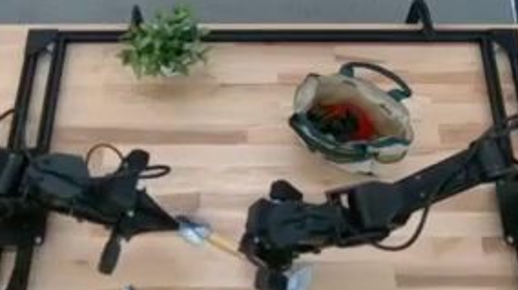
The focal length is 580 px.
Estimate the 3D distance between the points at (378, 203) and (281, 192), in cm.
19.6
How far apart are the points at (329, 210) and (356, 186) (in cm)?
5.3
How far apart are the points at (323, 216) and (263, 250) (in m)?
0.161
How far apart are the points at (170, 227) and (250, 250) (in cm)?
13.7
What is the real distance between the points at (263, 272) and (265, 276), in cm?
0.6
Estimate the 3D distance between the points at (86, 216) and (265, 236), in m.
0.256
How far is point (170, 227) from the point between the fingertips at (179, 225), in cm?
1.7
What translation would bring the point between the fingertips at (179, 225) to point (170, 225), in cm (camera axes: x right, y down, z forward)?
-1.2, -0.3, -1.3
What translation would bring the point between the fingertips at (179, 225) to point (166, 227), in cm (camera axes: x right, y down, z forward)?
-1.7, 0.0, -1.4
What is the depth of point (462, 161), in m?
0.704
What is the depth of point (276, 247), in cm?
86.5
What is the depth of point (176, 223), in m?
0.874
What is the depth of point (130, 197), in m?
0.793
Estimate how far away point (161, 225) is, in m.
0.860
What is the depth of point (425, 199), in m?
0.736
